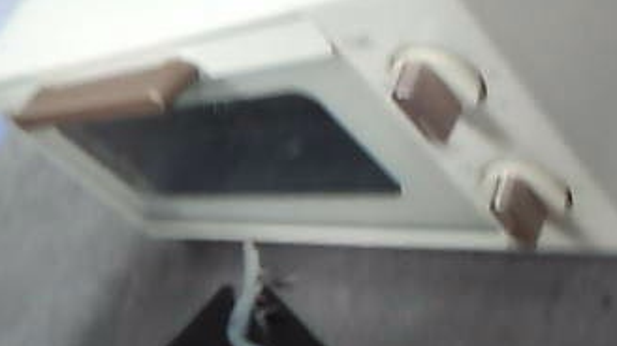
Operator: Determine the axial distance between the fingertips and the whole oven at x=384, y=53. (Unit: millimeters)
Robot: 194 mm
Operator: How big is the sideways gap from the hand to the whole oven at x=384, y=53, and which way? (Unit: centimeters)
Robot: right: 5.2 cm
